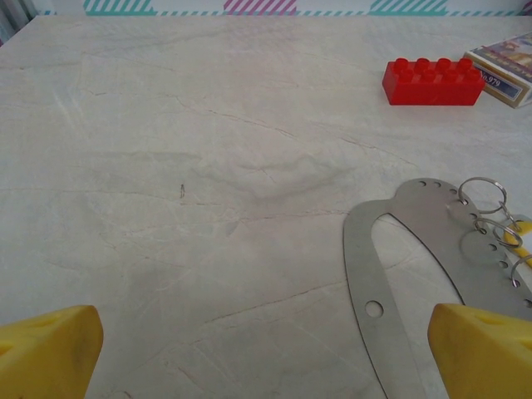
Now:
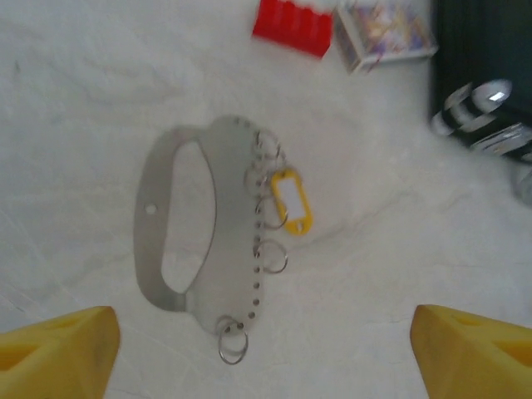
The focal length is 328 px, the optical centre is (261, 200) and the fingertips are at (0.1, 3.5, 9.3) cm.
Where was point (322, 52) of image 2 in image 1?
[476, 95]
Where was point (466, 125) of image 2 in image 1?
out of view
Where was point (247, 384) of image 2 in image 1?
out of view
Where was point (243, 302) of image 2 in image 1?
out of view
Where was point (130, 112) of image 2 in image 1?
[304, 203]
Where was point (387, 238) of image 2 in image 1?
out of view
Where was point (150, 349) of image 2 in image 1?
out of view
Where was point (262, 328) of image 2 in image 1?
out of view
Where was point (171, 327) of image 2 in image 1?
out of view
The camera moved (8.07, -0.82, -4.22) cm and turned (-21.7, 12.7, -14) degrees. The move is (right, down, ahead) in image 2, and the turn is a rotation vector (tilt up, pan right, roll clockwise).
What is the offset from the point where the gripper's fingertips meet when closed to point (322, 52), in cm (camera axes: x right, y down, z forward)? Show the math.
Match in image 1: (476, 95)
Lens distortion: small
Corrected for the turn = (476, 95) rotated by (21.7, -12.7, 14) degrees = (445, 13)
Shift in x = 445 - 322 = 123 px
Pixels from centre = 445 - 261 = 184 px
Depth = (focal length * move right - pixels from centre * move ahead) / shift = (328 * 8.07 - 184 * (-4.22)) / 123 = (2646.96 - (-776.48)) / 123 = 3423.44 / 123 = 27.8 cm
Right of the camera ≈ 5.3 cm
Down from the camera ≈ -12.7 cm
Offset = (right, down, depth) - fingertips = (5.3, -12.7, 27.8) - (0.1, 3.5, 9.3) = (5.2, -16.2, 18.5) cm
If I closed now, would that point be between the fingertips? no
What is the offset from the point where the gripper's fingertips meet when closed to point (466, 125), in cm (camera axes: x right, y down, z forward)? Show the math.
Match in image 1: out of view, so can't triangulate
Depth by eye ≈ 26.6 cm
Right of the camera ≈ 16.9 cm
Down from the camera ≈ -6.2 cm
Offset = (right, down, depth) - fingertips = (16.9, -6.2, 26.6) - (0.1, 3.5, 9.3) = (16.8, -9.7, 17.3) cm
If I closed now, would that point be between the fingertips? no
